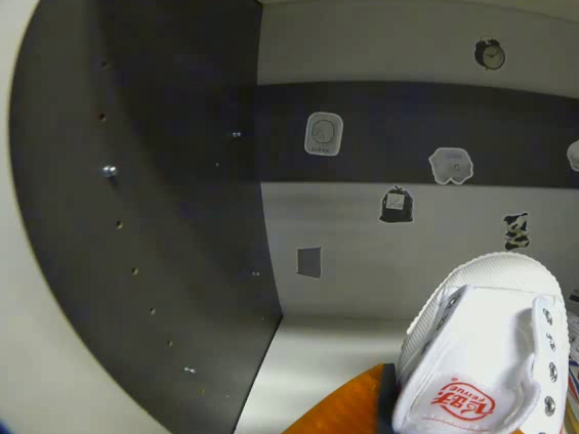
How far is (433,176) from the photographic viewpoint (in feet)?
0.996

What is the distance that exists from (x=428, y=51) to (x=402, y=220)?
0.667 feet

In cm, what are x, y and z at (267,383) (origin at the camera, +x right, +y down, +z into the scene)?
(-3.8, 19.9, 31.2)

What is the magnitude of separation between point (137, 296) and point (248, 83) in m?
0.239

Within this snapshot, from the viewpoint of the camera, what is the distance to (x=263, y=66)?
0.310m

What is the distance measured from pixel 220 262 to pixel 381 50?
268 mm

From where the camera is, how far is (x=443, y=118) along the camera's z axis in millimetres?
279

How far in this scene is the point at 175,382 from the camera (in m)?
0.192

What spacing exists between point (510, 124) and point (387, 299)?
273mm

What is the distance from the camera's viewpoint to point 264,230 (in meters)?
0.380

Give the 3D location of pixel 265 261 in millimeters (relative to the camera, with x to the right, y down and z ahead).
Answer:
(-29, 59, 384)

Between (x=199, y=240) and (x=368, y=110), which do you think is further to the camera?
(x=368, y=110)

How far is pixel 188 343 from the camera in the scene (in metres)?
0.218

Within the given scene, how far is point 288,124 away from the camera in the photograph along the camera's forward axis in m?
0.325

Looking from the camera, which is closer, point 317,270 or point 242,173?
point 242,173

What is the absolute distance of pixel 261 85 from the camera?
12.52 inches

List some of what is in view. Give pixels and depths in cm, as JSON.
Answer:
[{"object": "white canvas shoe", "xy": [485, 353], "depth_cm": 9.7}]

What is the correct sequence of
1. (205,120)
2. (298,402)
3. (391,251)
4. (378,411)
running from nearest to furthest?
(378,411) < (205,120) < (298,402) < (391,251)
